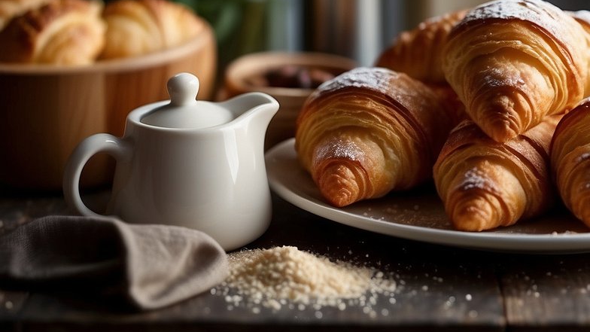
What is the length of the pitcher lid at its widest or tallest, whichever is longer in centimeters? 5 cm
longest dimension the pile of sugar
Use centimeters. 9 cm
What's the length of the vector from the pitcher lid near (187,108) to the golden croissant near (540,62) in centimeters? 20 cm
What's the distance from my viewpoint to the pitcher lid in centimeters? 86 cm
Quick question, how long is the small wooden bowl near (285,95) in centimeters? 10 cm
